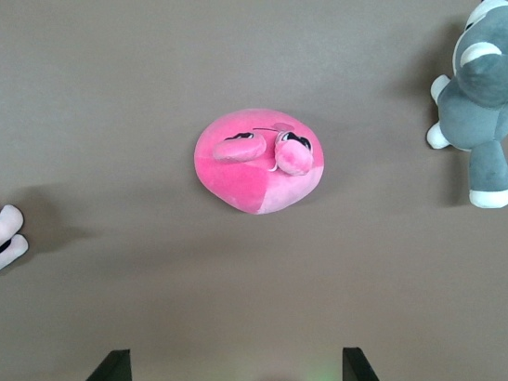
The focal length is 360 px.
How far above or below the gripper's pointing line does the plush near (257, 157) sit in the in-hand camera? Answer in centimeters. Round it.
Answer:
Up 11 cm
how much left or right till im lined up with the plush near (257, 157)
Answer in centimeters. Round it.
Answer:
Right 1 cm
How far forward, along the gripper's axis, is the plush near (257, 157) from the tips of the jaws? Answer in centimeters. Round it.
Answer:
27 cm
